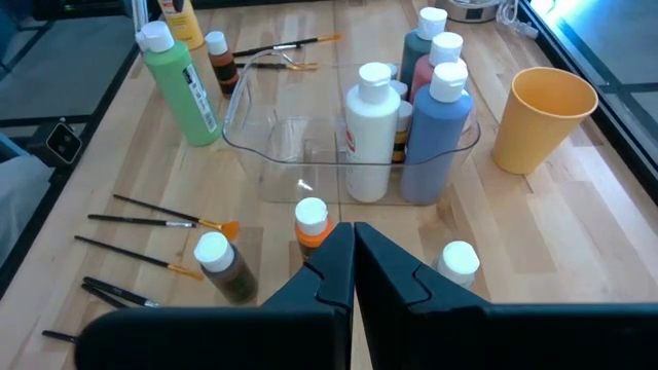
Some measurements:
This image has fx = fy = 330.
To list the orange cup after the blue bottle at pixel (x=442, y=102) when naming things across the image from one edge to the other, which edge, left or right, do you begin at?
Left
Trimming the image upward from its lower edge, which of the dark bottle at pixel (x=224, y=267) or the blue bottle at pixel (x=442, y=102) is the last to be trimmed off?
The blue bottle
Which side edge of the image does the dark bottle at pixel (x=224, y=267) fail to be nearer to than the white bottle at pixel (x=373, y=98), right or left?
Right
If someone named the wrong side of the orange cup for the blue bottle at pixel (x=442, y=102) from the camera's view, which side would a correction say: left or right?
Left
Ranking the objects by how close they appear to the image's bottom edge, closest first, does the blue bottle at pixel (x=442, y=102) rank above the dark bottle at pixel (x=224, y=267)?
No
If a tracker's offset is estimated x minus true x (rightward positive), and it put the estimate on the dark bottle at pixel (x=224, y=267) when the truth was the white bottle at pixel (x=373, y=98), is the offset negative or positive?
Negative
